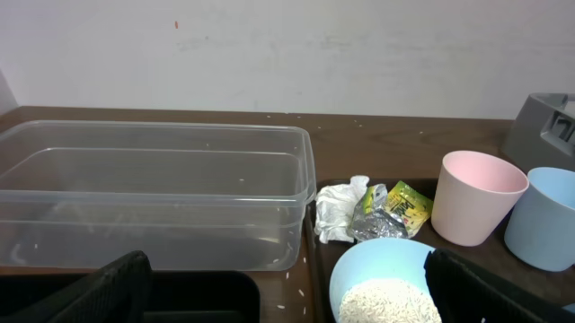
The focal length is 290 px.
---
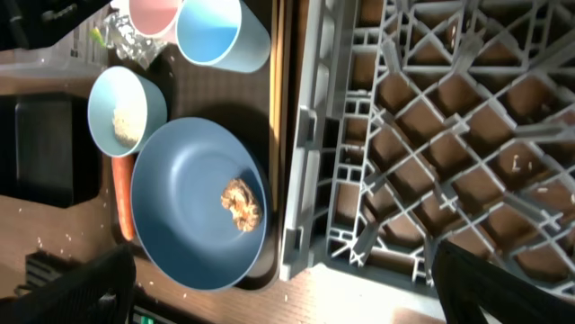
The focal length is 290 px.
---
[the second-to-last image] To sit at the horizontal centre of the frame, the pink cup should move left.
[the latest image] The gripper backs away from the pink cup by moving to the right.
